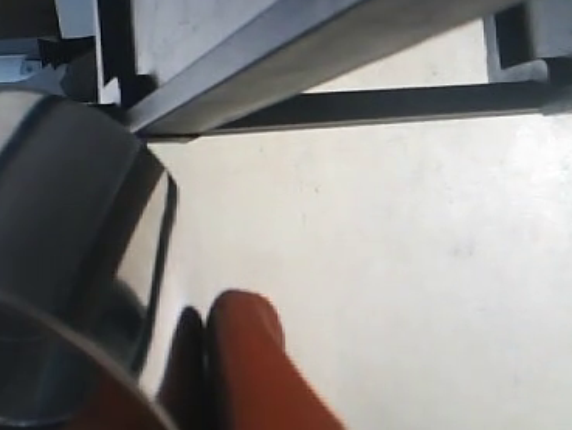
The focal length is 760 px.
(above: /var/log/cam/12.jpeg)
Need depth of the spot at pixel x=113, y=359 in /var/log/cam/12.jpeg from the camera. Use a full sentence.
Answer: The distance from the camera to the spot at pixel x=113, y=359 in /var/log/cam/12.jpeg comes out to 9.0cm.
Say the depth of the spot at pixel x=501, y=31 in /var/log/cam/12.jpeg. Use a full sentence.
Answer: Judging by eye, the spot at pixel x=501, y=31 in /var/log/cam/12.jpeg is 30.6cm from the camera.
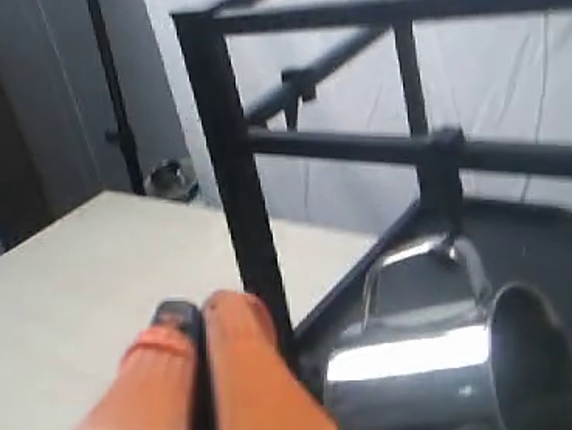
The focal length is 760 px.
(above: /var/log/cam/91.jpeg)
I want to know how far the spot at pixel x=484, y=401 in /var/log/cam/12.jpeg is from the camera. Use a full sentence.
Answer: The z-distance from the camera to the spot at pixel x=484, y=401 in /var/log/cam/12.jpeg is 37.1cm.
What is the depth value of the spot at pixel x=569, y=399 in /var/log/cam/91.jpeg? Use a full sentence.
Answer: Seen from the camera, the spot at pixel x=569, y=399 in /var/log/cam/91.jpeg lies at a depth of 33.4cm.
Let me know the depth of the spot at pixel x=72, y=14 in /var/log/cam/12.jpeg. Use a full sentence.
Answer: The picture puts the spot at pixel x=72, y=14 in /var/log/cam/12.jpeg at a depth of 160.2cm.
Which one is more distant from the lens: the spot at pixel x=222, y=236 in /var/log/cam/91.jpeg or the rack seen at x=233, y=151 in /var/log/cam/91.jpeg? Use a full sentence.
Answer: Measured from the camera, the farther of the spot at pixel x=222, y=236 in /var/log/cam/91.jpeg and the rack seen at x=233, y=151 in /var/log/cam/91.jpeg is the spot at pixel x=222, y=236 in /var/log/cam/91.jpeg.
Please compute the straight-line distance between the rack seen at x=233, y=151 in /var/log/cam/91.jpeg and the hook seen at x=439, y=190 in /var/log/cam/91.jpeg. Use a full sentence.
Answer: The distance of the rack seen at x=233, y=151 in /var/log/cam/91.jpeg from the hook seen at x=439, y=190 in /var/log/cam/91.jpeg is about 10.5cm.
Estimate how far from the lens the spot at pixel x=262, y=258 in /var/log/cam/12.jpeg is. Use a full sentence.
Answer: The range from the camera to the spot at pixel x=262, y=258 in /var/log/cam/12.jpeg is 60.3cm.
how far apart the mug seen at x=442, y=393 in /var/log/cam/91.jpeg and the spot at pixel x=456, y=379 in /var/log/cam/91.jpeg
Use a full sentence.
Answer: The spot at pixel x=456, y=379 in /var/log/cam/91.jpeg lies at a distance from the mug seen at x=442, y=393 in /var/log/cam/91.jpeg of about 0.8cm.
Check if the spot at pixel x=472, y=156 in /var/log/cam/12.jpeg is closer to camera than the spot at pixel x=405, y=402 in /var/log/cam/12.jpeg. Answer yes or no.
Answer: Yes.
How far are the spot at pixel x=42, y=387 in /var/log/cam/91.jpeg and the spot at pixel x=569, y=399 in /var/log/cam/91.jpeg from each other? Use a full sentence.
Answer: The spot at pixel x=42, y=387 in /var/log/cam/91.jpeg and the spot at pixel x=569, y=399 in /var/log/cam/91.jpeg sit about 59.8cm from each other.
